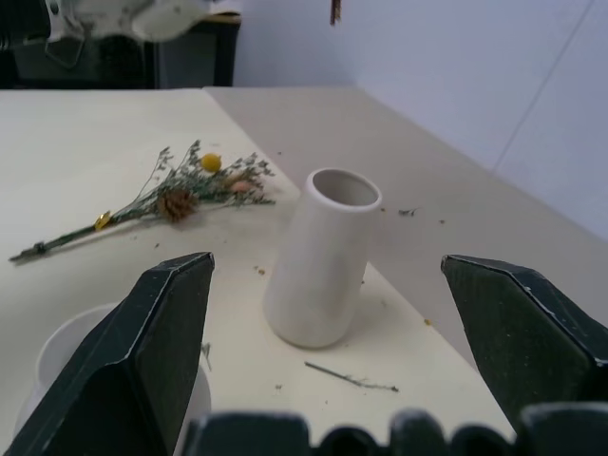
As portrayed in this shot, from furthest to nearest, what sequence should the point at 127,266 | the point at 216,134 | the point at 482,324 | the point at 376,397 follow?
the point at 216,134, the point at 127,266, the point at 376,397, the point at 482,324

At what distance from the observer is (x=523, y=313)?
0.230ft

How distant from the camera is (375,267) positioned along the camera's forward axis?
1.370 ft

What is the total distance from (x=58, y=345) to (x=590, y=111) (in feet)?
2.30

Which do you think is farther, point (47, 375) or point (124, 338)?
point (47, 375)

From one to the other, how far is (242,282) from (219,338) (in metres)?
0.07

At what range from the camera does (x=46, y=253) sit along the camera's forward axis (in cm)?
33.7

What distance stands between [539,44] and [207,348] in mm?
662

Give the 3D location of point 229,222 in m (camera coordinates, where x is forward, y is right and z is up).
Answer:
(0.425, -0.081, 0.003)

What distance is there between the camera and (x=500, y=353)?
7.8 centimetres

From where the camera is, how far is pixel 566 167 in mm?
599

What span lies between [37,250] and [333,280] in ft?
0.87

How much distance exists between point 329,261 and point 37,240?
0.916 feet

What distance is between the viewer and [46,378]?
0.13 m

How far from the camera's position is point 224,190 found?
0.45 metres

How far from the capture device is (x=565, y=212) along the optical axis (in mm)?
616

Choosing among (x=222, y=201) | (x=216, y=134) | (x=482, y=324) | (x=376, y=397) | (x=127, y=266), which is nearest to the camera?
(x=482, y=324)

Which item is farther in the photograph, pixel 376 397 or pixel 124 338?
pixel 376 397

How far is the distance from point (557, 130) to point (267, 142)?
465 mm

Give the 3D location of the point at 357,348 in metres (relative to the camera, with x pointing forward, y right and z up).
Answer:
(0.325, 0.049, -0.106)

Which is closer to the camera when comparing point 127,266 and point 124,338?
point 124,338

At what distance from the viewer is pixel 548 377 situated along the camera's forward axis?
0.07 m

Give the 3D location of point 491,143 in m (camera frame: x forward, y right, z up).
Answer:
(0.693, 0.353, 0.151)
